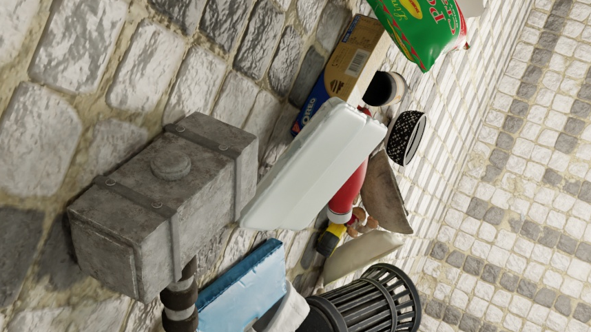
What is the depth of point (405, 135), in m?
1.291
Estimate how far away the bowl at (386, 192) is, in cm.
126.8
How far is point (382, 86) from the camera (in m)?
1.085
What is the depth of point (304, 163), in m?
0.827
